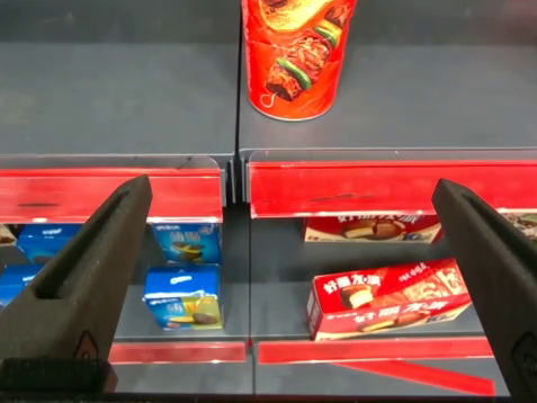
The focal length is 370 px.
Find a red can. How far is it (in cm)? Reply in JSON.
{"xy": [293, 54], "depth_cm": 22.5}
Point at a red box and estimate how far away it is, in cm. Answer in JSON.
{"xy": [394, 302], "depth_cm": 49.6}
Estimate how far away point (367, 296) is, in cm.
49.9
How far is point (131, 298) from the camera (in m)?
0.596
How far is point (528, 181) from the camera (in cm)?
25.3
